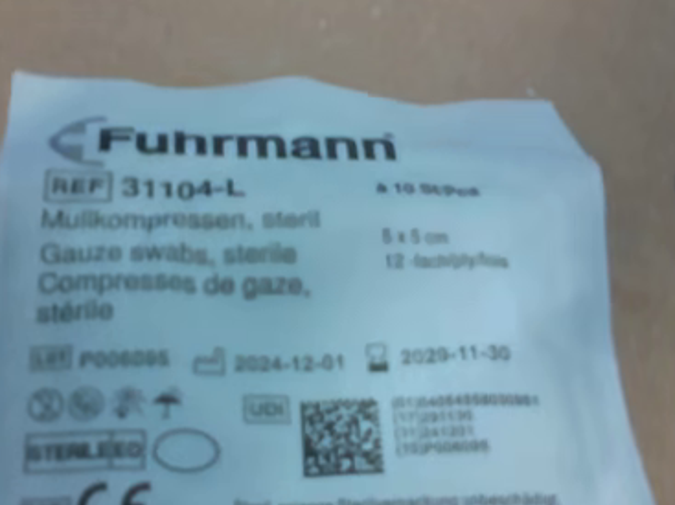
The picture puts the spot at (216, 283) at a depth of 12.5 centimeters.
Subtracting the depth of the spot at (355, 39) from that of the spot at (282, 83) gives -3.3 centimeters.
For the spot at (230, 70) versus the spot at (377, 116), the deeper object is the spot at (230, 70).
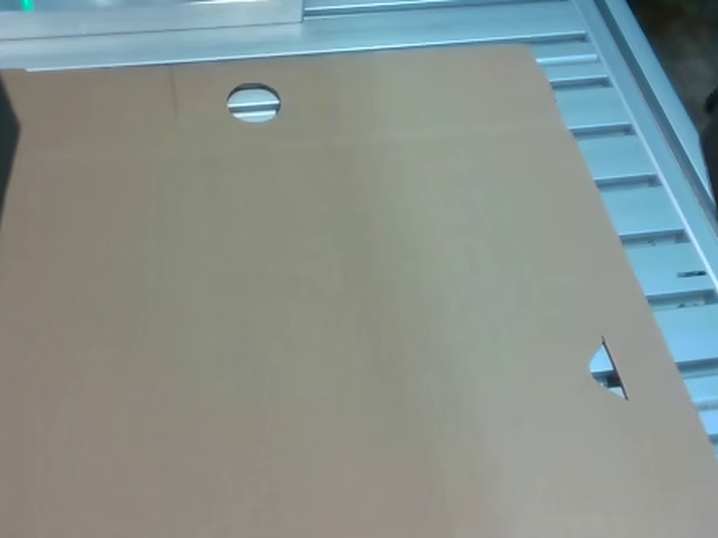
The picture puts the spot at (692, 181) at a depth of 58.2 centimeters.
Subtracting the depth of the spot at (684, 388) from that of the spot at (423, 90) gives 10.9 centimeters.
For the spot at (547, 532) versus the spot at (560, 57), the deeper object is the spot at (560, 57).
